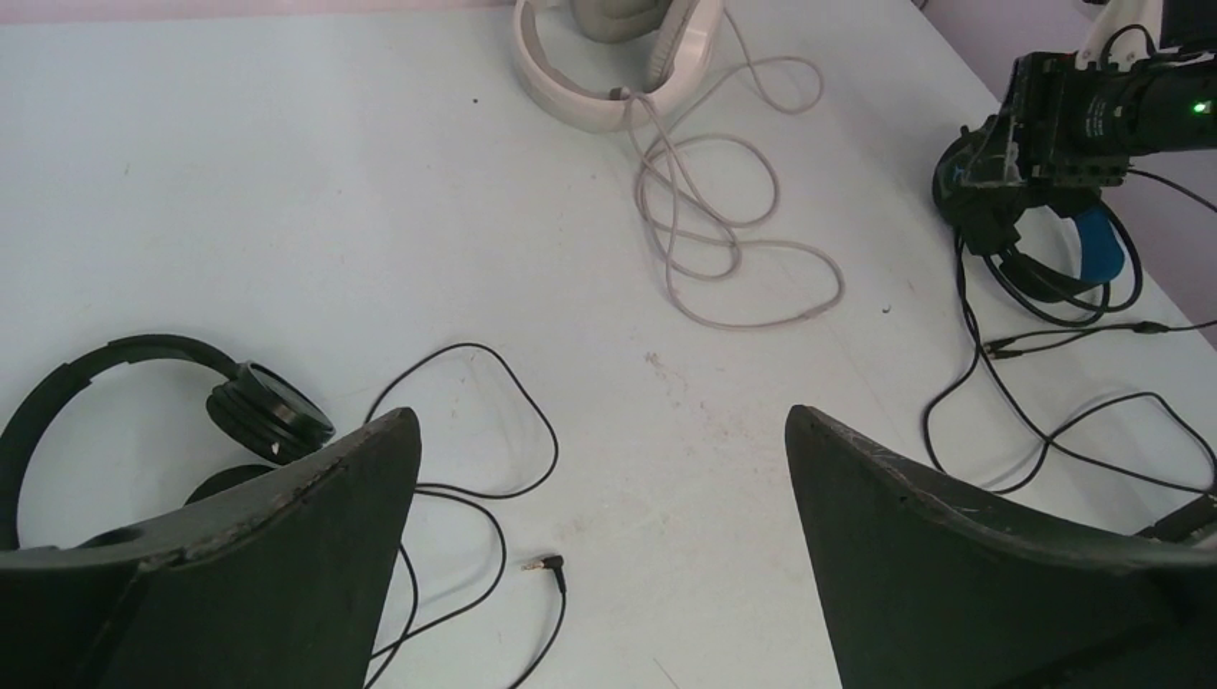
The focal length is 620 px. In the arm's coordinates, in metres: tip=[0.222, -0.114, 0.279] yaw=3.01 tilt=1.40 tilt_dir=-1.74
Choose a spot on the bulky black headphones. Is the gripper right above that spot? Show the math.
Bulky black headphones: pixel (260, 409)
Spot straight below the gripper: (517, 584)
Offset right in the image ≈ -0.153 m
Offset up in the image ≈ 0.078 m
Image right, in the arm's axes = (cos(yaw), sin(yaw)) = (cos(3.01), sin(3.01)) = (-0.991, 0.131)
Image up, in the arm's axes = (-sin(yaw), cos(yaw)) = (-0.131, -0.991)
Move = offset right × image right + offset up × image up = -0.153 × (-0.991, 0.131) + 0.078 × (-0.131, -0.991) = (0.141, -0.097) m
New position = tip + move = (0.222, -0.114) + (0.141, -0.097) = (0.363, -0.211) m
Distance to move = √(0.141² + (-0.097)²) = 0.171 m
Lined up (within 0.02 m)? 0.171 ≥ 0.02, so no
